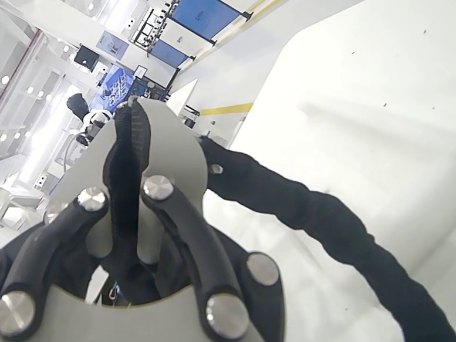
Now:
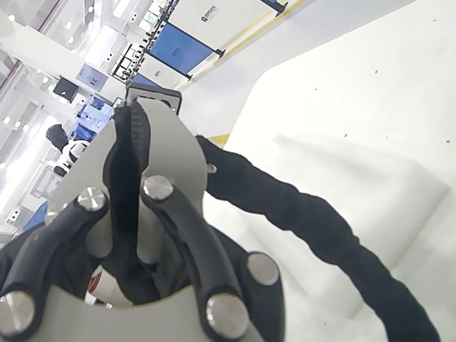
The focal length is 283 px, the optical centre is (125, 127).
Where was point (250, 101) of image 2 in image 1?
[278, 67]
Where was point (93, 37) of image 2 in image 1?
[114, 2]
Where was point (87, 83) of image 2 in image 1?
[107, 51]
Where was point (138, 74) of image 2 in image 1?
[160, 40]
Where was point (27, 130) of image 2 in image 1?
[50, 99]
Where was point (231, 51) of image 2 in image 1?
[259, 13]
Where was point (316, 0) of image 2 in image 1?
out of view
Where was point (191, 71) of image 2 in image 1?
[215, 36]
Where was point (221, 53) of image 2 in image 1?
[248, 15]
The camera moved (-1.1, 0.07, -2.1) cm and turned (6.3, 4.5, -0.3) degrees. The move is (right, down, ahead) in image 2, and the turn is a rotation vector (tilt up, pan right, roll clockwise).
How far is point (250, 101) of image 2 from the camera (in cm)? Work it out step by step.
Same point in image 1: (278, 67)
Lens distortion: small
With the camera's turn undone = (278, 67) rotated by (-6.3, -4.5, 0.3) degrees = (248, 101)
Parallax in x = 248 − 250 = -2 px, too small to triangulate
Depth ≈ 70.5 cm
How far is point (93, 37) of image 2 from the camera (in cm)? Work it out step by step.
Same point in image 1: (114, 2)
Lens distortion: small
With the camera's turn undone = (114, 2) rotated by (-6.3, -4.5, 0.3) degrees = (93, 37)
Parallax in x = 93 − 93 = 0 px, too small to triangulate
Depth ≈ 713.4 cm
